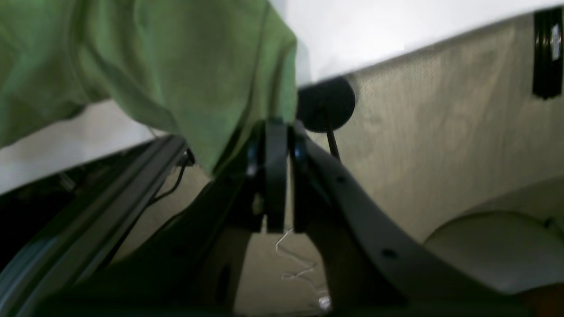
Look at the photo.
- what is distance of point (x=70, y=245) to the camera
Roughly is fine. Say it as you would aloud.
- two hundred seventy-six millimetres
- How much extra distance from the camera does point (x=526, y=155) have compared with point (x=496, y=7)? Roughly is fine. Say it as you would aloud.
- eight hundred twenty millimetres
- How far would I have to move to get from point (x=123, y=128) to point (x=526, y=155) in a straight line? Roughly is fine. Say it as you would aloud.
- one thousand two hundred sixty-three millimetres
- Camera distance of point (x=305, y=166)? Roughly is fine. Say it as you would aloud.
- ninety-two millimetres
- Tell me the distance between the camera and point (x=123, y=128). Roughly is fine. Say it as you would aloud.
- one hundred sixty-one millimetres
